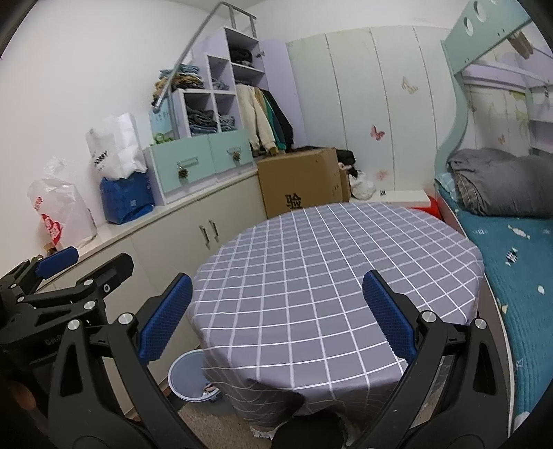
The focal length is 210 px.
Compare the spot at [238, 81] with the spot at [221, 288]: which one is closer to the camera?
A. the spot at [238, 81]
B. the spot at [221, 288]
B
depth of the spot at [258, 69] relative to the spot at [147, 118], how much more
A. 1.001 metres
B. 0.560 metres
B
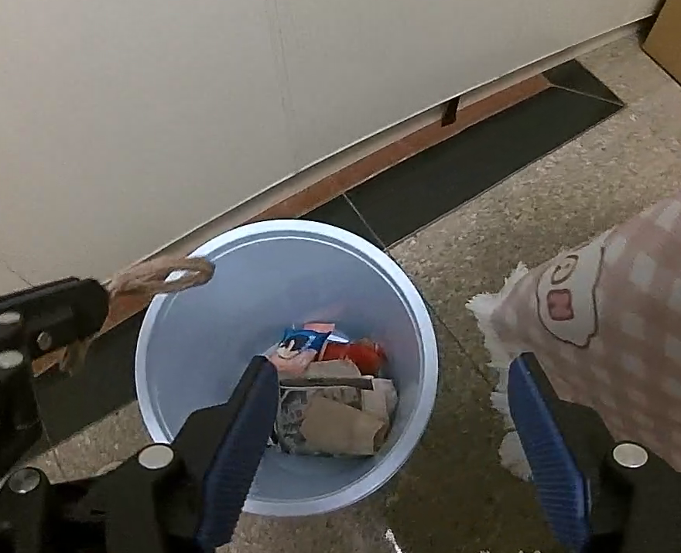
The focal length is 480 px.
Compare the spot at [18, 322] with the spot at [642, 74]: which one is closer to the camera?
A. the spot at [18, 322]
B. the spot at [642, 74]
A
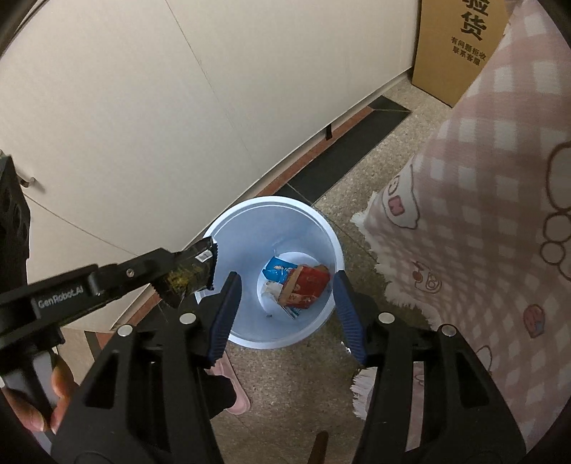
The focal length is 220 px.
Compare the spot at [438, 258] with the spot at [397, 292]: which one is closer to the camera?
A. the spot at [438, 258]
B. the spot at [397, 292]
A
